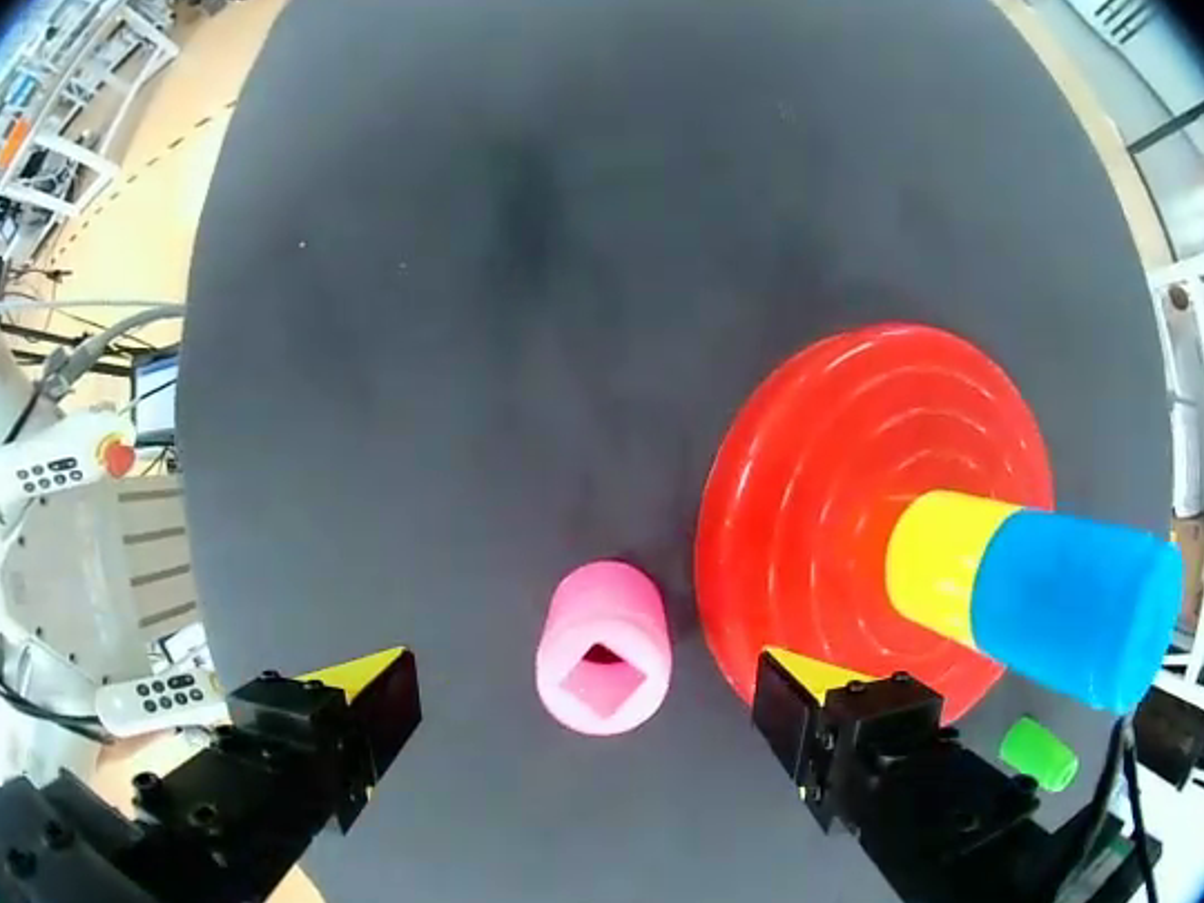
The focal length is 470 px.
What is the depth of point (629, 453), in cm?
15.7
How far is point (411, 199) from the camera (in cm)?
15.4
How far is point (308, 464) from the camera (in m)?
0.16
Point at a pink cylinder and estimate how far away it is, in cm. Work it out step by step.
Pixel: (607, 656)
Edge pixels: (538, 648), (670, 648)
Apparent size = 670 - 538 = 132 px
Real size: about 3.2 cm
Distance from the camera = focal length * real size / apparent size = 470 * 3.2 / 132 = 11.4 cm
